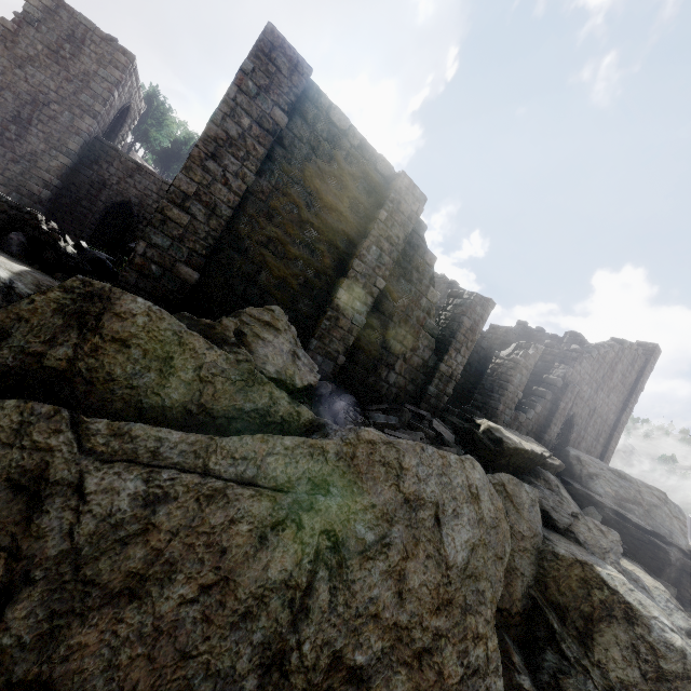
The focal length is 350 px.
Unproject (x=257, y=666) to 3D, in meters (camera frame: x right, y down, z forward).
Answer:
(-1.17, 4.29, 4.61)

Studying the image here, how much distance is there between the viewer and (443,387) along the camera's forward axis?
43.7ft

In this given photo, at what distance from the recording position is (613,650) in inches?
288

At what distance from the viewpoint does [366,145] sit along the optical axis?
32.2 ft

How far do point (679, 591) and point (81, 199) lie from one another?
3404cm

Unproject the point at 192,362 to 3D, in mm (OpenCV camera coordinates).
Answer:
(-2722, 298, 6156)

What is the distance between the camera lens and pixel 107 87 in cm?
1844

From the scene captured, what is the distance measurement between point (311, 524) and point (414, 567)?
7.16ft

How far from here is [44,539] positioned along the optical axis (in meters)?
4.03

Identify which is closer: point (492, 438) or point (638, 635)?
point (638, 635)

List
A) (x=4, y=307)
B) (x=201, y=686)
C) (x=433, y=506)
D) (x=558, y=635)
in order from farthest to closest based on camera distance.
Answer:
(x=558, y=635)
(x=433, y=506)
(x=4, y=307)
(x=201, y=686)

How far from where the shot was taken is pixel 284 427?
21.9 feet

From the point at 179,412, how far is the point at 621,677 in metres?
10.2

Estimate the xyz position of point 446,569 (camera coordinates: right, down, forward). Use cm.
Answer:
(191, 424, 654)

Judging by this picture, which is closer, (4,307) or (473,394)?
(4,307)

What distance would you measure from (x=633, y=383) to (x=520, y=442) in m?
19.7

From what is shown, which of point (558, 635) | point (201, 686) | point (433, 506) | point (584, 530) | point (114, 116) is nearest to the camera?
point (201, 686)

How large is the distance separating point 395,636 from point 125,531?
14.8ft

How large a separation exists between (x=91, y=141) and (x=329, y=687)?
25.8m

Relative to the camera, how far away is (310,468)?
604cm

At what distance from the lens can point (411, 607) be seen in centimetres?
595

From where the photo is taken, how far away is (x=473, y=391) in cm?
2280

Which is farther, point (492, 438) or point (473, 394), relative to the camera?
point (473, 394)
